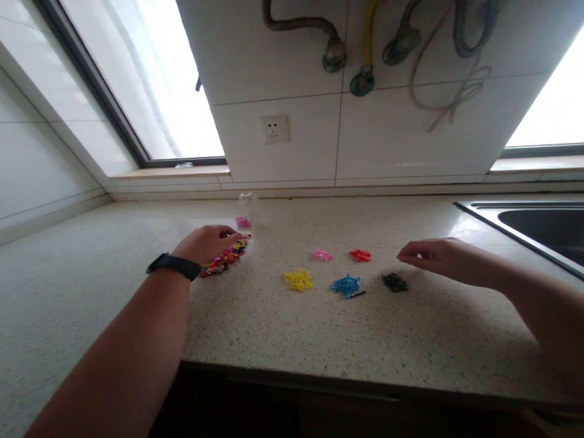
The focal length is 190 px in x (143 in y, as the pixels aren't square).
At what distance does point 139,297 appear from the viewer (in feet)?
0.800

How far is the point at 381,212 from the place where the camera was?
0.542 metres

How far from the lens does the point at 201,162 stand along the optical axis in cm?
79.3

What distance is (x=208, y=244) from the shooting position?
32.2 cm

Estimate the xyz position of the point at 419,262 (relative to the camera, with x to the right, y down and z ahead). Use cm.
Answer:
(19.7, 9.0, 30.5)

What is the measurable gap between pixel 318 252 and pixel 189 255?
23.6cm

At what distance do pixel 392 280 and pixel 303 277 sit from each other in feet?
0.483

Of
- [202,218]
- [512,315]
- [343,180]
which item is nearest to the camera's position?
[512,315]

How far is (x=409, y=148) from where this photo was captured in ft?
1.810

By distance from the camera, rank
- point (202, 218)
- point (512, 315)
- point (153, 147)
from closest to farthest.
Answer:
point (512, 315) → point (202, 218) → point (153, 147)

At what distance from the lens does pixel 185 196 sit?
75.4 centimetres

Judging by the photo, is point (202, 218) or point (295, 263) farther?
point (202, 218)

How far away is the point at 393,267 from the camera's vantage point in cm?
35.3

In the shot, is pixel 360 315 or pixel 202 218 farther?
pixel 202 218

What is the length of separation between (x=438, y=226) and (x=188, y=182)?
0.801m

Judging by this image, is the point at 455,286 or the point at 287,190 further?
the point at 287,190

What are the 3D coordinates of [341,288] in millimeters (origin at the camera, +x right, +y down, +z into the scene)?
(79, 148, 311)

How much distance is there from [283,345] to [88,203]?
3.300 ft

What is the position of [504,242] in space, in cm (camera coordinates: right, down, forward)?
(43.5, 6.2, 40.5)

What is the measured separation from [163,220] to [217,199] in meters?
0.215

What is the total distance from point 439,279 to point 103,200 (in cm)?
114.5

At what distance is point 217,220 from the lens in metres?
0.553

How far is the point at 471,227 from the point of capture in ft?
1.488
